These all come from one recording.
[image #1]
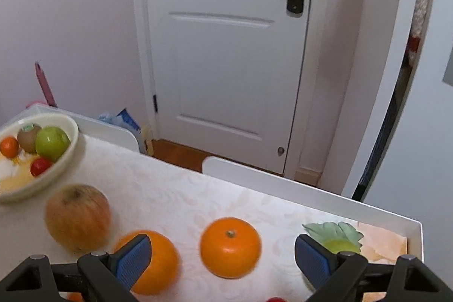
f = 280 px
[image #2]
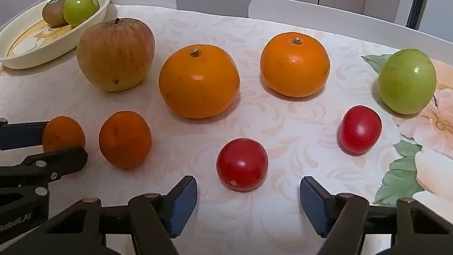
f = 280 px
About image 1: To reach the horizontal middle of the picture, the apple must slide right.
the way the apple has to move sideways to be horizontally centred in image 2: right.
